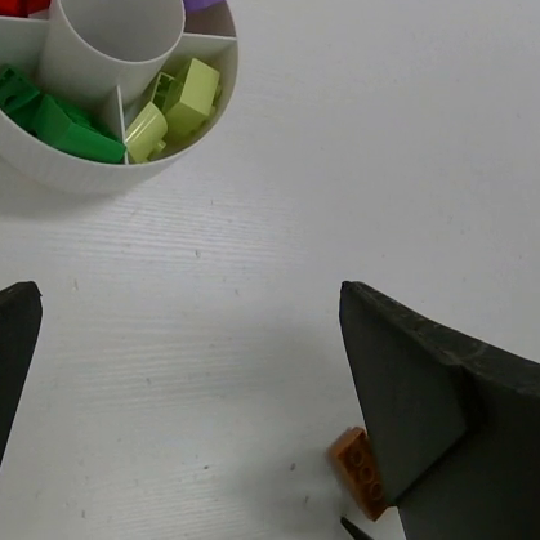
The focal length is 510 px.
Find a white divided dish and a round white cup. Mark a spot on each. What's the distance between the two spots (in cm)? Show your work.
White divided dish: at (108, 81), depth: about 25.1 cm
Round white cup: at (117, 10), depth: about 27.1 cm
Gap across the image: about 4.5 cm
Depth gap = 27.1 - 25.1 = 2.0 cm
Straight-line distance = sqrt(gap across the image^2 + depth gap^2) = sqrt(4.5^2 + 2.0^2) = 4.9 cm
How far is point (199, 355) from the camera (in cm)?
35.6
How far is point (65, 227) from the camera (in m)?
0.329
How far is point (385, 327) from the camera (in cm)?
11.2
